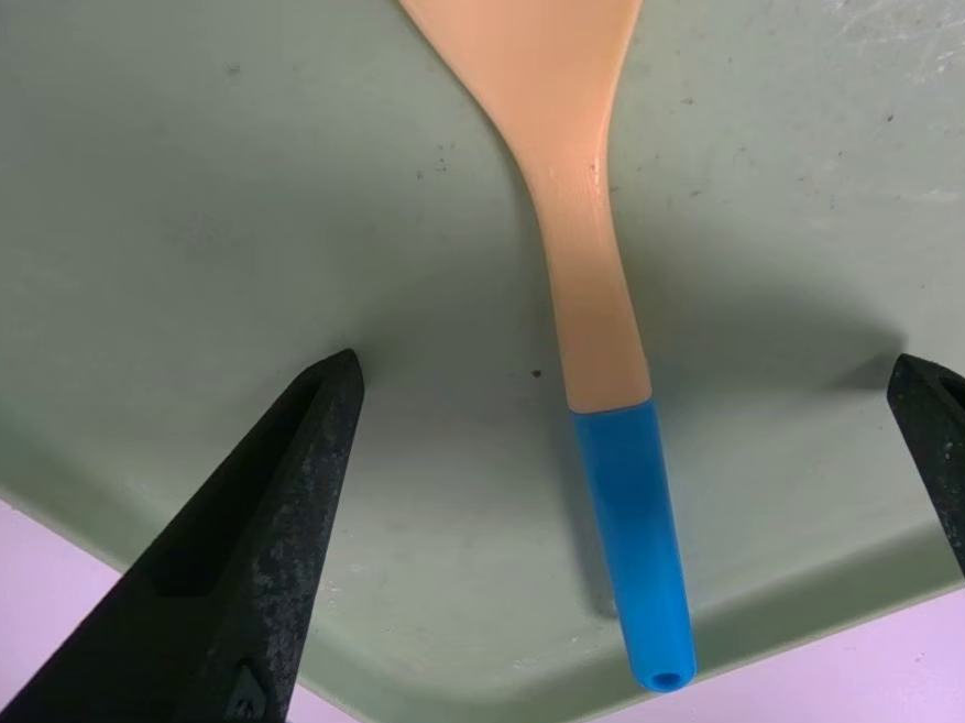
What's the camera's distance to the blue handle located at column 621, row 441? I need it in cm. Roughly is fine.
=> 12
